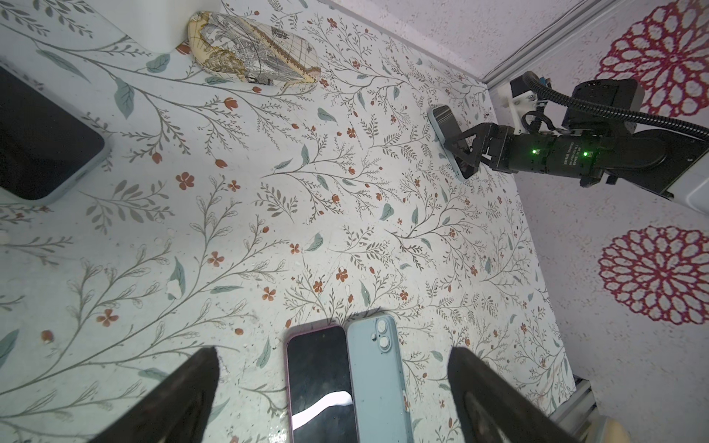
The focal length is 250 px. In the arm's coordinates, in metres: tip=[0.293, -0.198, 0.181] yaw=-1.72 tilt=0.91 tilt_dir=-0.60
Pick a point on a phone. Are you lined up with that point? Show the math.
Phone: pixel (321, 408)
Where the gripper would land, going straight down: (248, 329)
Error right in the image ~ 0.079 m
Error up in the image ~ -0.072 m
Image right, in the arm's axes = (cos(yaw), sin(yaw)) = (cos(-1.72), sin(-1.72)) = (-0.149, -0.989)
Image up, in the arm's axes = (-sin(yaw), cos(yaw)) = (0.989, -0.149)
Move = error right * image right + error up * image up = 0.079 * (-0.149, -0.989) + (-0.072) * (0.989, -0.149) = (-0.083, -0.067) m
Target = tip + move = (0.293, -0.198) + (-0.083, -0.067) = (0.210, -0.265) m
Distance to move = sqrt((-0.083)**2 + (-0.067)**2) = 0.107 m
Lined up (within 0.02 m)? 0.107 >= 0.02, so no
